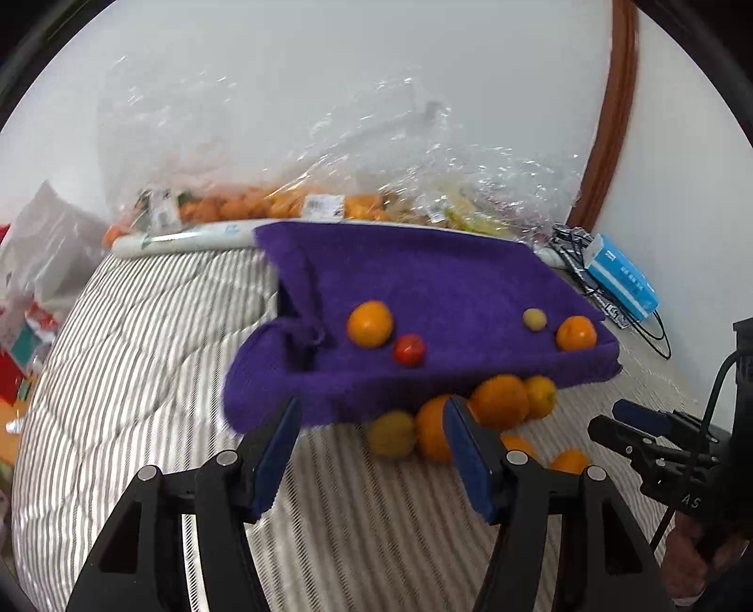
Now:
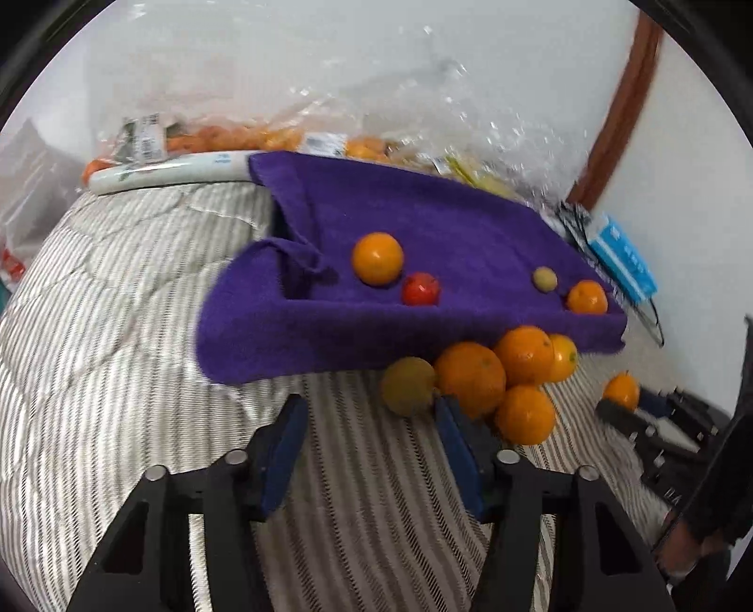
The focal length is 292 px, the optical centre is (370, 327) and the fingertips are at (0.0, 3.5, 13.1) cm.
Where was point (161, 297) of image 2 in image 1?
[191, 363]
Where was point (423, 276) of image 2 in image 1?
[412, 337]
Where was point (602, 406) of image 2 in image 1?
[596, 423]
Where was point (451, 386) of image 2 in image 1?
[430, 433]
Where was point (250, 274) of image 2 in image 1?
[259, 355]
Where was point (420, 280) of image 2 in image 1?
[409, 341]
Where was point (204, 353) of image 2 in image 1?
[230, 414]
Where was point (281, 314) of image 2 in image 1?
[287, 387]
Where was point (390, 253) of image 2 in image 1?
[381, 321]
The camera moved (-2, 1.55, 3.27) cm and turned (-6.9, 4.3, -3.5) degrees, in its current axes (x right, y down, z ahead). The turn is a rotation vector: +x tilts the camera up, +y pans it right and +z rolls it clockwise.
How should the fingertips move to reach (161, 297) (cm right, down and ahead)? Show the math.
Same point in image 1: (191, 363)
Lens distortion: too large to triangulate
Depth: about 14.5 cm
Right of the camera: about -12.9 cm
Down from the camera: about -1.8 cm
Offset = (right, down, depth) - fingertips = (-12.9, -1.8, 14.5) - (0.0, 3.5, 13.1) = (-12.9, -5.3, 1.4) cm
Would the fingertips close on that exact spot? no
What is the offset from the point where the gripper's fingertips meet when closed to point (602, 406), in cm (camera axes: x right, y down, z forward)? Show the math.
Same point in image 1: (596, 423)
Lens distortion: too large to triangulate
Depth: about 15.2 cm
Right of the camera: about 16.4 cm
Down from the camera: about 5.6 cm
Offset = (right, down, depth) - fingertips = (16.4, 5.6, 15.2) - (0.0, 3.5, 13.1) = (16.4, 2.1, 2.1) cm
Would the fingertips close on that exact spot? no
